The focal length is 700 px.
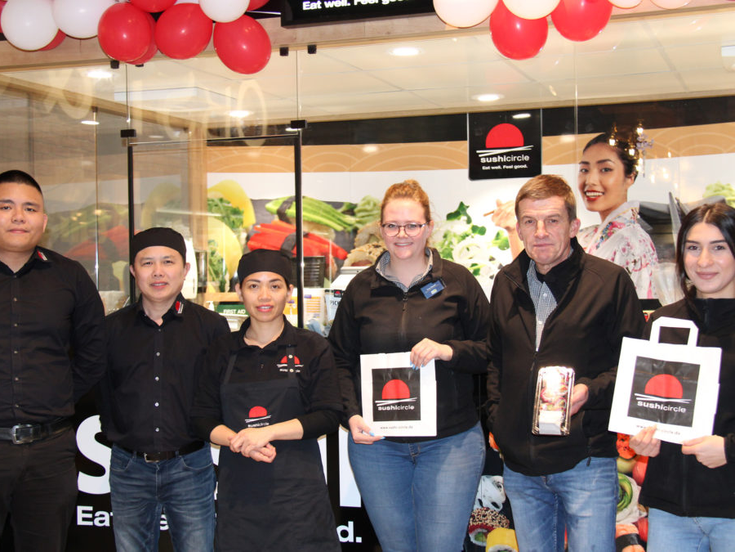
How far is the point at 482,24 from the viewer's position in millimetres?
3978

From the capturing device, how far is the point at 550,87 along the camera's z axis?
4323 millimetres

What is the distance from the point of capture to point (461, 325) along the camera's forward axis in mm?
2671

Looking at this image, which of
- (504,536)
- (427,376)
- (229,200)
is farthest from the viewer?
(229,200)

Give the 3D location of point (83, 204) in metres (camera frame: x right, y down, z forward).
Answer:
(-2.15, -0.54, 5.31)

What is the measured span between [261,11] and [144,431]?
2.69m

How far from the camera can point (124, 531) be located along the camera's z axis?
8.77 feet

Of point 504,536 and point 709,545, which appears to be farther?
point 504,536

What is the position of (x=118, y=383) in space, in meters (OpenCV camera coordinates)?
(-0.97, 0.42, 2.74)

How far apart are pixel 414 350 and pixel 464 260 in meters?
2.40

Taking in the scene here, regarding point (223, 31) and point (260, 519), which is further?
point (223, 31)

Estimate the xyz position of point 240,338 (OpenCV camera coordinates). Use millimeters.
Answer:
(-467, 228, 2579)

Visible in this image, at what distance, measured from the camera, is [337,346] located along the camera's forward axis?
275cm

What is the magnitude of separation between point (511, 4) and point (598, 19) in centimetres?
45

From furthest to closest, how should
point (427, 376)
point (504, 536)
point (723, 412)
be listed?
1. point (504, 536)
2. point (427, 376)
3. point (723, 412)

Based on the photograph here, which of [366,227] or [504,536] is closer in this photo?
[504,536]

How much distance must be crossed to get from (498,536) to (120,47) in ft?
10.6

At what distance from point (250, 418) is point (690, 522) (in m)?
1.44

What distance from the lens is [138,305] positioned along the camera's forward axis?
283cm

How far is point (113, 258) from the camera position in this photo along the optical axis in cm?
515

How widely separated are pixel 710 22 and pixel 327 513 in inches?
132

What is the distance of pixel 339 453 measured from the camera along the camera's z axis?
355 cm

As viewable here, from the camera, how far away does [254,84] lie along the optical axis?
4.67 metres
